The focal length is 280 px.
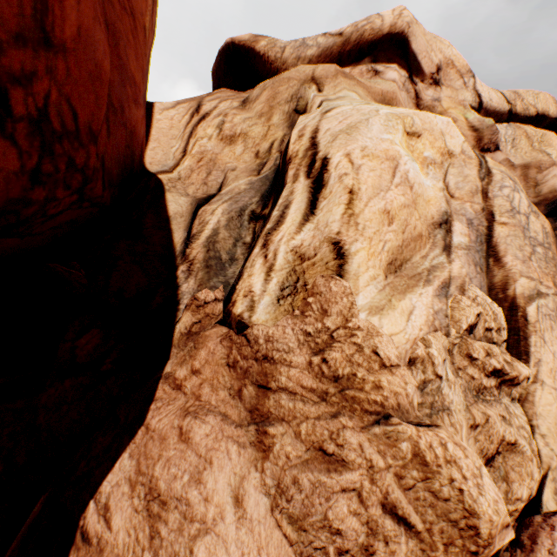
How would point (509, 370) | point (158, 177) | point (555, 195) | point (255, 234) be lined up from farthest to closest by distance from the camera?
1. point (555, 195)
2. point (158, 177)
3. point (255, 234)
4. point (509, 370)

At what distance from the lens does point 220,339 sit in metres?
3.81

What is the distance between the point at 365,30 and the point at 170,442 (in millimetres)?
11688

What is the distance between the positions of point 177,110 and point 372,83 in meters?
5.67

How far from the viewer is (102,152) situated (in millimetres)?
4367

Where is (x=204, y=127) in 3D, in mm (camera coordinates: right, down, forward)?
(-1770, -3592, 6625)

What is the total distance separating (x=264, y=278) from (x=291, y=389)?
1404mm

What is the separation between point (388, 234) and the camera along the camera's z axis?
4.09 meters

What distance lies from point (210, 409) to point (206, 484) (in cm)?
74

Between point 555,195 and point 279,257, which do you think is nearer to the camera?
point 279,257

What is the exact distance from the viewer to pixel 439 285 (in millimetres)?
4219

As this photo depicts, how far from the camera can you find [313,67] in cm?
736

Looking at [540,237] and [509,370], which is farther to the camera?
[540,237]

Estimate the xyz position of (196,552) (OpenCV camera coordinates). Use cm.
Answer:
(-69, 231, 235)

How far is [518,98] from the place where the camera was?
11.8m

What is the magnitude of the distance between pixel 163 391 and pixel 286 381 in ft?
5.35

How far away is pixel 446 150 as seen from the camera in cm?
573

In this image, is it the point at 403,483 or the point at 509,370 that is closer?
the point at 403,483

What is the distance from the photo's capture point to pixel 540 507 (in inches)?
131

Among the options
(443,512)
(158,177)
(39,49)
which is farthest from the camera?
(158,177)

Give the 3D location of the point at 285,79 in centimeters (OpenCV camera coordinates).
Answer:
(18, -495, 694)

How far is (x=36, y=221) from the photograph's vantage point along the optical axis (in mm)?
3914

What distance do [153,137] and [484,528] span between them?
8.47 m
